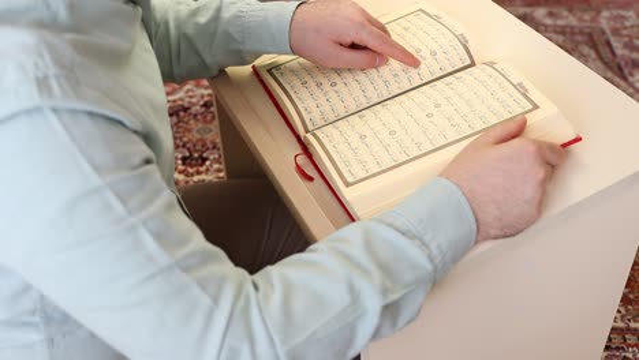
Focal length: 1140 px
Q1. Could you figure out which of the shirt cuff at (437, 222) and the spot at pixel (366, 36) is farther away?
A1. spot at pixel (366, 36)

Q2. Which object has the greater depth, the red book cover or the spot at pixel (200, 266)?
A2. red book cover

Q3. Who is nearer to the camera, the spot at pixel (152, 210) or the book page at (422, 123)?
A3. spot at pixel (152, 210)

